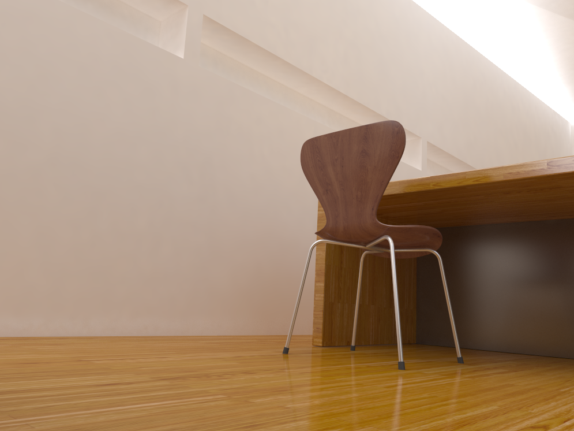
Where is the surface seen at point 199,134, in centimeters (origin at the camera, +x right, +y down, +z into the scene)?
(-40, -37, 232)

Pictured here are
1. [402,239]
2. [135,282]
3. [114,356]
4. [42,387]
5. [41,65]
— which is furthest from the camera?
[135,282]

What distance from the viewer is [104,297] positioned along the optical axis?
1.92m

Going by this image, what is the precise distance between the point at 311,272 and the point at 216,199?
763 millimetres

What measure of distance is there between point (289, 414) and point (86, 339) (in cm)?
125

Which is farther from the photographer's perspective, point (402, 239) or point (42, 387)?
point (402, 239)

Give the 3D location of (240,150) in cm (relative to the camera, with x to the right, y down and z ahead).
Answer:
(-23, -32, 250)

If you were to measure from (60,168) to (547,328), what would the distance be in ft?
6.53

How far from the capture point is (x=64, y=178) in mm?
1849

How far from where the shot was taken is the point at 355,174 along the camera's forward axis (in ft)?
5.03

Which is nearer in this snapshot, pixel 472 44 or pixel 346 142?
pixel 346 142

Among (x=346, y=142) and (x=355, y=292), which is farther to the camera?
(x=355, y=292)

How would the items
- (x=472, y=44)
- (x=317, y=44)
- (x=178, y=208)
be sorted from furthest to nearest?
(x=472, y=44) > (x=317, y=44) > (x=178, y=208)

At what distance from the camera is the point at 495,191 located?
1709 mm

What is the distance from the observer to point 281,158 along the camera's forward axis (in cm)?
272

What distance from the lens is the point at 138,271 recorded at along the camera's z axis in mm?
2040

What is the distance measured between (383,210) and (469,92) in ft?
10.0

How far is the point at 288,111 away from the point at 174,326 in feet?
4.28

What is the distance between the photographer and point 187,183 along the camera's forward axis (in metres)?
2.25

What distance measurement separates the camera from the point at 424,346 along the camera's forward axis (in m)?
2.31

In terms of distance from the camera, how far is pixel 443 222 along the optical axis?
233 cm

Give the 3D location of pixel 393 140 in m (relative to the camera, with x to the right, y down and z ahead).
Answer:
(0.30, -0.22, 1.46)

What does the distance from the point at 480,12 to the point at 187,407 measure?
5240 mm
